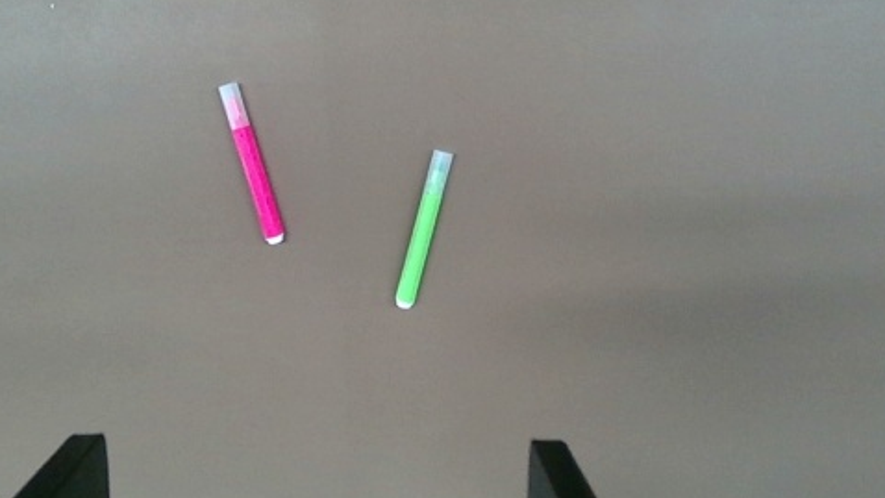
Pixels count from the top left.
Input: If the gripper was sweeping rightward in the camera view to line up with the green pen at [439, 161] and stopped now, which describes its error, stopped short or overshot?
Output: stopped short
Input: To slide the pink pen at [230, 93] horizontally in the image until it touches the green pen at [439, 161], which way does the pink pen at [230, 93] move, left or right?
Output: right
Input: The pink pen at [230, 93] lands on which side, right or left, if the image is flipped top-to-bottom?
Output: left
